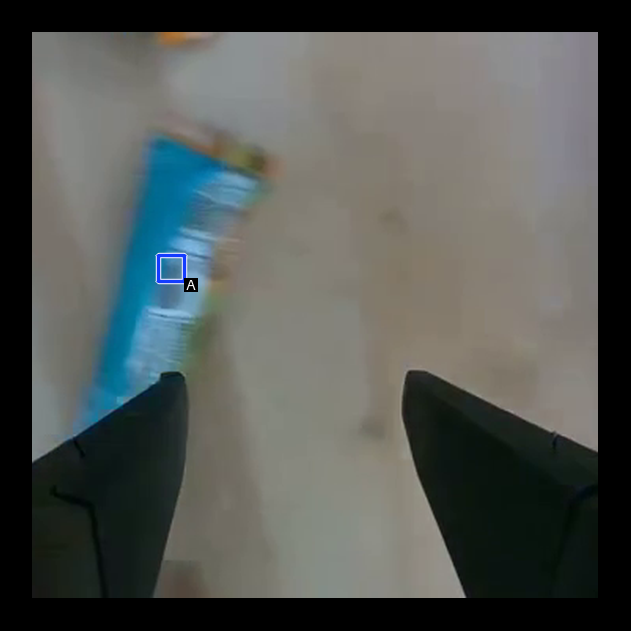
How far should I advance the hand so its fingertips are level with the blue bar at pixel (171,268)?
3.8 cm
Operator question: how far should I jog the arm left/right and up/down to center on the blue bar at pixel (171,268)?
3.4 cm to the left and 1.8 cm up
